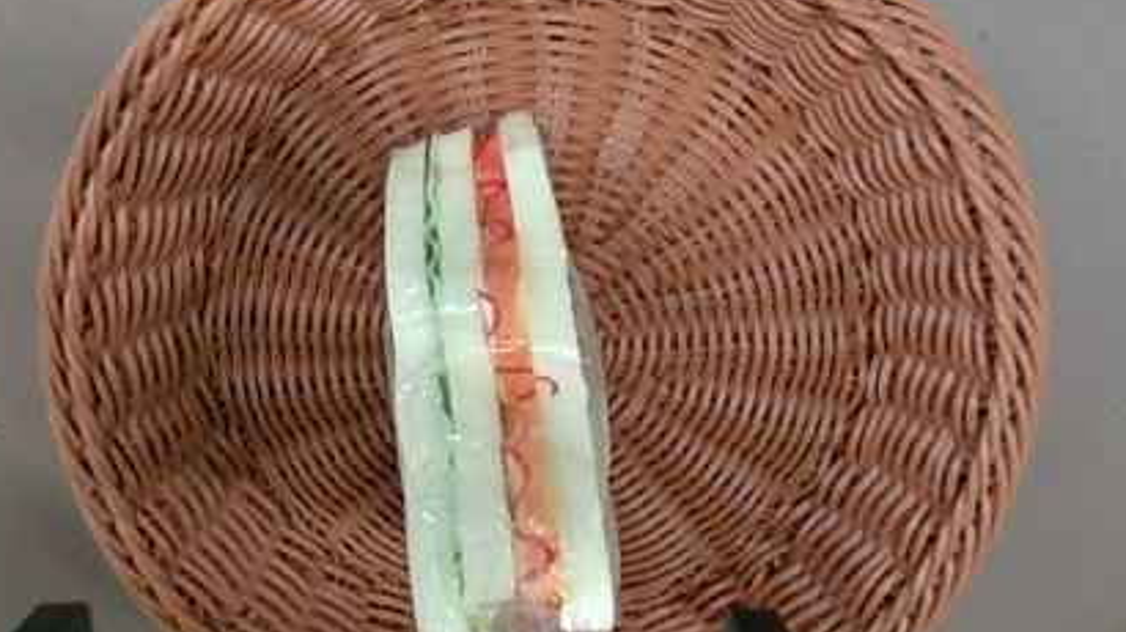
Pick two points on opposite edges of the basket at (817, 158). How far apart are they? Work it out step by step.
Actual size ≈ 29.1 cm
Edge pixels: (94, 534), (987, 97)
Apparent size = √((987 - 94)² + (534 - 97)²) = 994 px
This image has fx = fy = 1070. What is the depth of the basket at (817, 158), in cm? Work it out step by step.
Distance from the camera = focal length · actual size / apparent size = 1070 · 29.1 / 994 = 31.3 cm
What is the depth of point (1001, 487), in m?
0.312
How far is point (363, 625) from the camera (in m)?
0.368
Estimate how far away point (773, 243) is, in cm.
33.9
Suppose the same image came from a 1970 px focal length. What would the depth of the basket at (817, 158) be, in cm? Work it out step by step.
Distance from the camera = focal length · actual size / apparent size = 1970 · 29.1 / 994 = 57.7 cm
